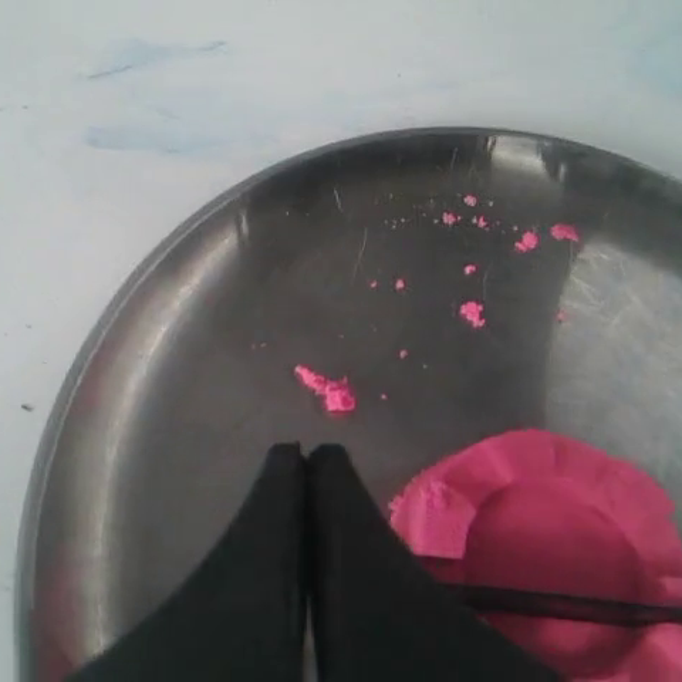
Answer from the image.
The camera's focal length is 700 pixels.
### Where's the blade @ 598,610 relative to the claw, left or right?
right

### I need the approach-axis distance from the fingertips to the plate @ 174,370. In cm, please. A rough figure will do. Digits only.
7

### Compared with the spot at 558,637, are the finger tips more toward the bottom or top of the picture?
Top.

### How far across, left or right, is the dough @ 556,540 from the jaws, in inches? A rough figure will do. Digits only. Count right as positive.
2

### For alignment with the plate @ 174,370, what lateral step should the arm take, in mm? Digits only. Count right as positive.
-35

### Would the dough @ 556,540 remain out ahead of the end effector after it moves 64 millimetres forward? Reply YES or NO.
NO.

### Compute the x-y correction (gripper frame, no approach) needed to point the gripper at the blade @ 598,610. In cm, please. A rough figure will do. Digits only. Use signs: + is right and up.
[6, -4]

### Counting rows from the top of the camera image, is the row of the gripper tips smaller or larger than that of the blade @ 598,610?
Smaller.

